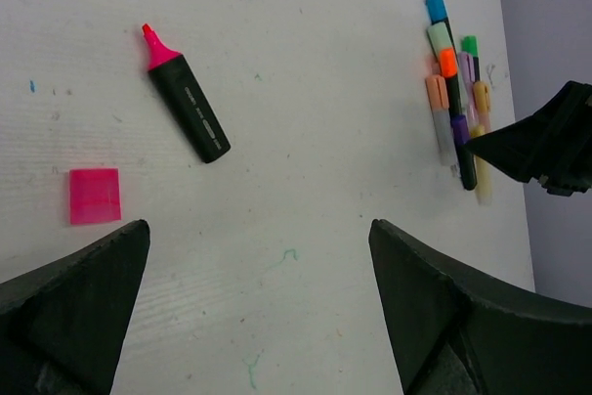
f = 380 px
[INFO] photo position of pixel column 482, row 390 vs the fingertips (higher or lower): lower
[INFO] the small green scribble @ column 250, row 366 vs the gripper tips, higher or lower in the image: lower
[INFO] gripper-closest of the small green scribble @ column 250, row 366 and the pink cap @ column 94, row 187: the pink cap
